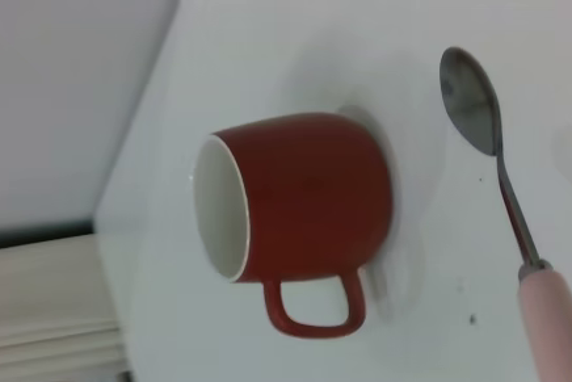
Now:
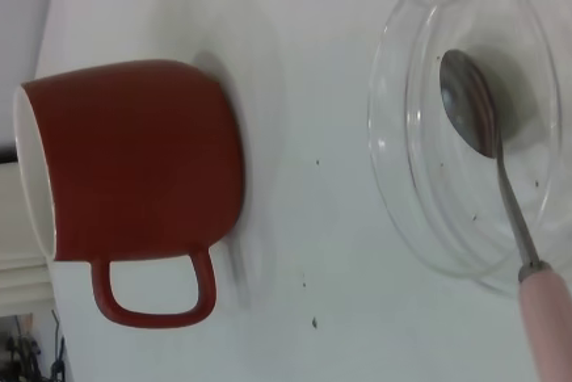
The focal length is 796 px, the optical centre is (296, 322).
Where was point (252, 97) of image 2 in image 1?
[403, 137]
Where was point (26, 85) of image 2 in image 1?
[221, 134]
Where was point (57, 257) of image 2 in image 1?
[238, 279]
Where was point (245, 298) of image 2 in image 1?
[388, 313]
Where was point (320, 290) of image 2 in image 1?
[480, 290]
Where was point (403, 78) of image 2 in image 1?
out of view
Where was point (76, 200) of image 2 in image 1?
[266, 226]
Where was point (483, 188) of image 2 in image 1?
out of view
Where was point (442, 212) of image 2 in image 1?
out of view
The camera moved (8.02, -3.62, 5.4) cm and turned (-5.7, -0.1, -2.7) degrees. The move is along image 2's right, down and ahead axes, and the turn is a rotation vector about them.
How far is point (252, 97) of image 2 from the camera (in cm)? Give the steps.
In image 1: (403, 137)
Lens distortion: small
With the camera's turn undone = (403, 137) rotated by (5.7, 0.1, 2.7) degrees = (418, 57)
Shift in x = 418 - 252 = 166 px
Pixels from centre = 418 - 296 = 122 px
Depth = (focal length * move right - pixels from centre * move ahead) / shift = (796 * 8.02 - 122 * 5.4) / 166 = (6383.92 - 658.8) / 166 = 5725.12 / 166 = 34.5 cm
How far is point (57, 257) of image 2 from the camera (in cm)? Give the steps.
In image 1: (238, 279)
Lens distortion: small
With the camera's turn undone = (238, 279) rotated by (5.7, 0.1, 2.7) degrees = (243, 196)
Shift in x = 243 - 57 = 186 px
Pixels from centre = 243 - 296 = -53 px
Depth = (focal length * move right - pixels from centre * move ahead) / shift = (796 * 8.02 - (-53) * 5.4) / 186 = (6383.92 - (-286.2)) / 186 = 6670.12 / 186 = 35.9 cm
